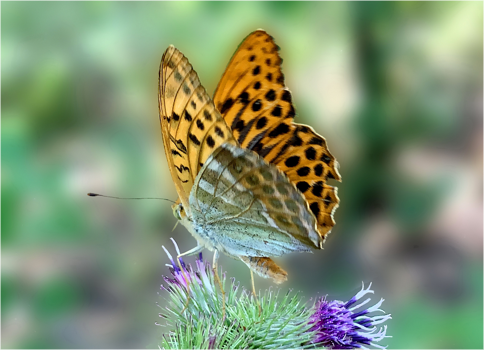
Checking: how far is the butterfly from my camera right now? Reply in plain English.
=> The butterfly lies at roughly 10.7 centimetres from the camera.
